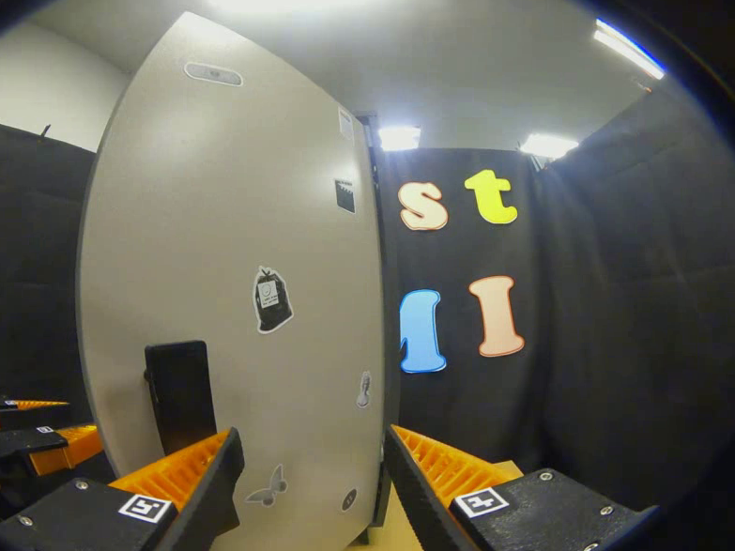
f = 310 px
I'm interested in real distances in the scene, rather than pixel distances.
- measured distance point [467, 419] to point [375, 358]: 71.9 centimeters
- straight-line distance point [303, 420] to point [524, 298]: 97.5 centimeters
- measured depth of point [64, 344]: 74.9 centimeters
- sensor-to-point [467, 419] distance: 85.7 centimeters
- distance from camera to point [375, 358]: 37.2 centimeters
- point [303, 420] distance to camera: 22.6 centimeters
